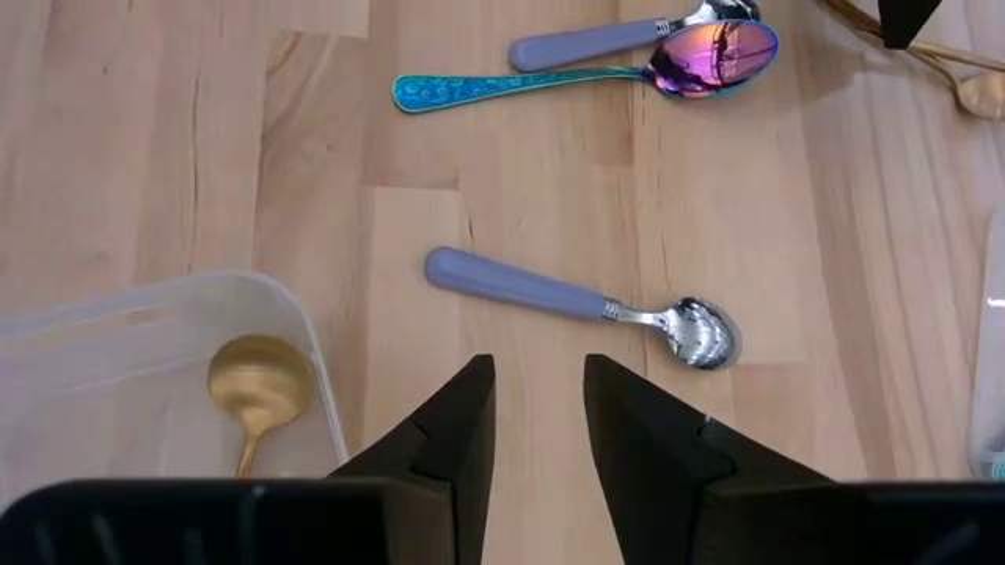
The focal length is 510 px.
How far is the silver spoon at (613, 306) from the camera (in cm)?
25.7
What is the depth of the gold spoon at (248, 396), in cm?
19.5
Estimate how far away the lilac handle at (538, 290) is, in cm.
23.8
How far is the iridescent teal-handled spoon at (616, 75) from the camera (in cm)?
26.5
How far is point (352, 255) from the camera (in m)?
0.229
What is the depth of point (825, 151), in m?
0.296
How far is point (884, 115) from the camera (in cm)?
31.1
